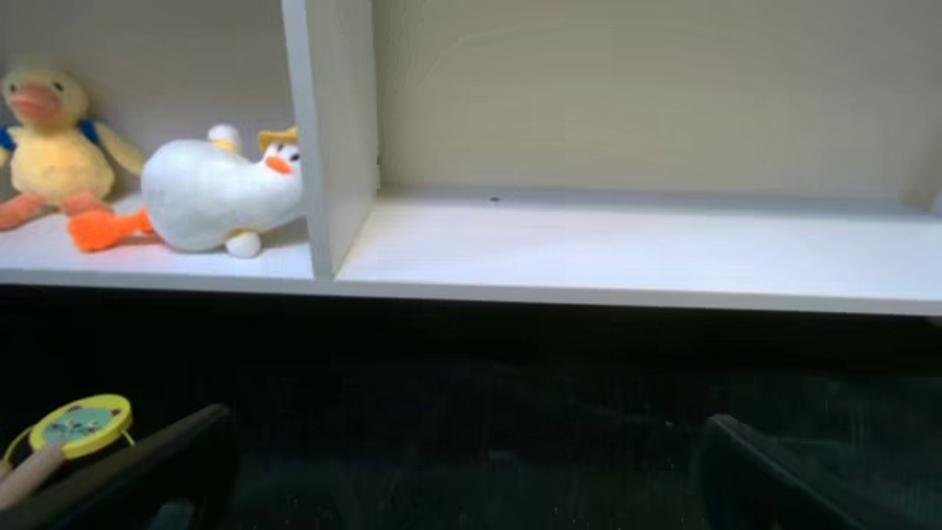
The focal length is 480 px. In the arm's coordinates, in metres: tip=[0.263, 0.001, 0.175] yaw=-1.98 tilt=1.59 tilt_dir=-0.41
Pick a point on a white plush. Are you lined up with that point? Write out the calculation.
White plush: pixel (221, 199)
Where the gripper would land if it went straight down: below the image
Offset right in the image: about -0.168 m
Offset up in the image: about 0.227 m
Image right, in the arm's axes = (cos(yaw), sin(yaw)) = (cos(-1.98), sin(-1.98)) = (-0.398, -0.917)
Image up, in the arm's axes = (-sin(yaw), cos(yaw)) = (0.917, -0.398)
Move = offset right * image right + offset up * image up = -0.168 * (-0.398, -0.917) + 0.227 * (0.917, -0.398) = (0.275, 0.064) m
New position = tip + move = (0.263, 0.001) + (0.275, 0.064) = (0.538, 0.065) m
Length of the move = sqrt(0.275^2 + 0.064^2) = 0.282 m
Lined up (within 0.02 m)? 0.282 >= 0.02, so no
